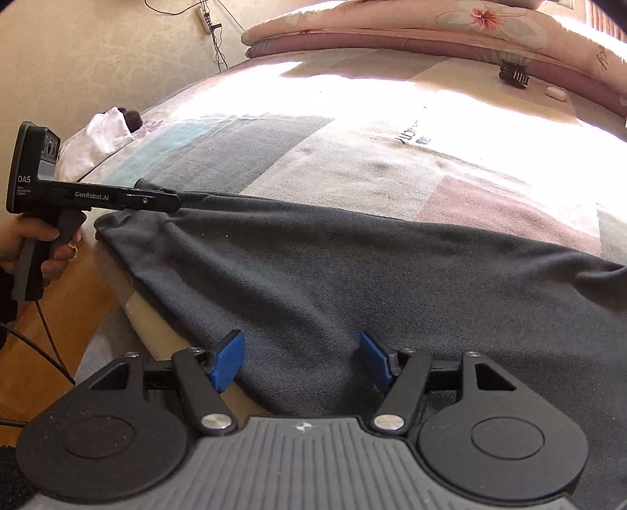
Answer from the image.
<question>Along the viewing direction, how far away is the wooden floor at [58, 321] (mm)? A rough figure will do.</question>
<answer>988 mm</answer>
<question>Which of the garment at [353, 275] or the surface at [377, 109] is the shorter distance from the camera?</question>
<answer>the garment at [353, 275]</answer>
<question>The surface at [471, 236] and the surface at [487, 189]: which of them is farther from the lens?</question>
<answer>the surface at [487, 189]</answer>
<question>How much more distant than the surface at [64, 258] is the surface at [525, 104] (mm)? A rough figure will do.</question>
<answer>103 mm</answer>
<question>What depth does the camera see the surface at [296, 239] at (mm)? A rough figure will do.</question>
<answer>216 mm</answer>
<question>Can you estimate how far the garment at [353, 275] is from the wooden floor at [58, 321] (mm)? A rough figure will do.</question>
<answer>1433 mm</answer>
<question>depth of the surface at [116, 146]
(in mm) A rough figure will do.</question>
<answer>600 mm</answer>
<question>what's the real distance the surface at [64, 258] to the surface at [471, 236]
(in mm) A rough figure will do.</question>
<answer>371 mm</answer>
